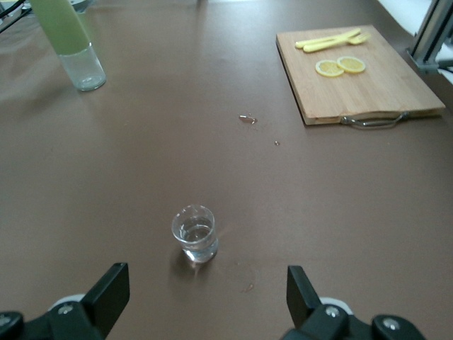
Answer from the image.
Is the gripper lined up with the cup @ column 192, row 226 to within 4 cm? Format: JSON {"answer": false}
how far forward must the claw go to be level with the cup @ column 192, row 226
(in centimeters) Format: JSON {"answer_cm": 20}
